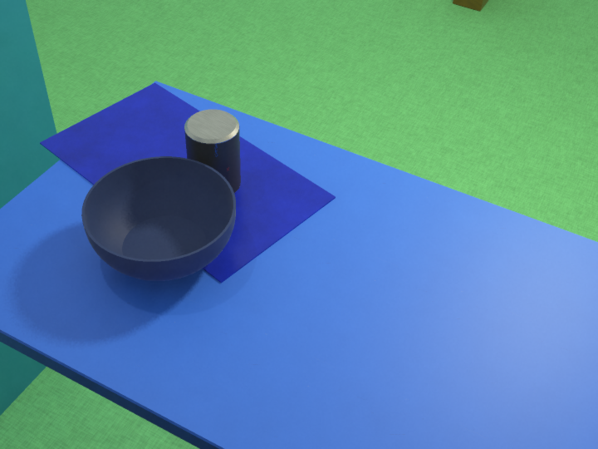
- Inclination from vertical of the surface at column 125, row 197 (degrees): 31
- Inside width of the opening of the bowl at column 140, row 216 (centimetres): 18.6
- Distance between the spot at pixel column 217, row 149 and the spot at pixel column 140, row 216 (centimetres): 14.3
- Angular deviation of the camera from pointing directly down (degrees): 45
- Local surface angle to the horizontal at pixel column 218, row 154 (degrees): 90
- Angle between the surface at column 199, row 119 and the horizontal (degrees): 0
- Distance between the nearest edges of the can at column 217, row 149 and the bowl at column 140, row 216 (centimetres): 0.6
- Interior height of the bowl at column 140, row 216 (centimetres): 7.3
